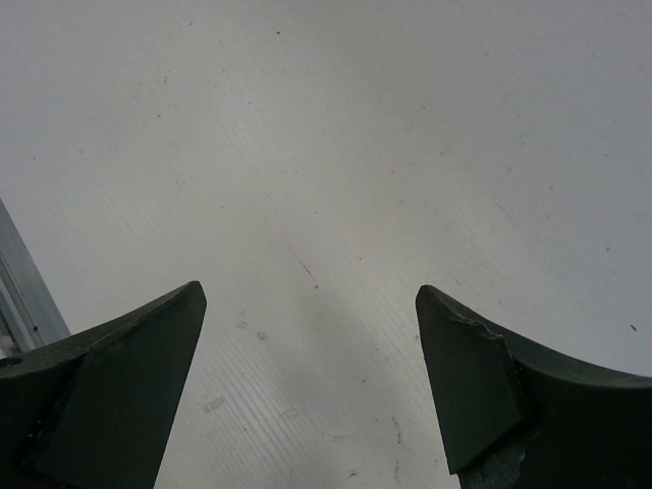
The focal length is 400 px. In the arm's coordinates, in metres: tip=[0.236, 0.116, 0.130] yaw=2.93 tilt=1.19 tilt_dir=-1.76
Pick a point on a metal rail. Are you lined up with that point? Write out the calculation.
Metal rail: pixel (20, 285)
Spot straight below the gripper: (324, 328)
Offset right in the image ≈ -0.218 m
Offset up in the image ≈ 0.029 m
Image right, in the arm's axes = (cos(yaw), sin(yaw)) = (cos(2.93), sin(2.93)) = (-0.978, 0.210)
Image up, in the arm's axes = (-sin(yaw), cos(yaw)) = (-0.210, -0.978)
Move = offset right × image right + offset up × image up = -0.218 × (-0.978, 0.210) + 0.029 × (-0.210, -0.978) = (0.207, -0.074) m
Goal = tip + move = (0.236, 0.116) + (0.207, -0.074) = (0.443, 0.042) m
Length of the move = √(0.207² + (-0.074)²) = 0.220 m
Lined up (within 0.02 m)? 0.220 ≥ 0.02, so no
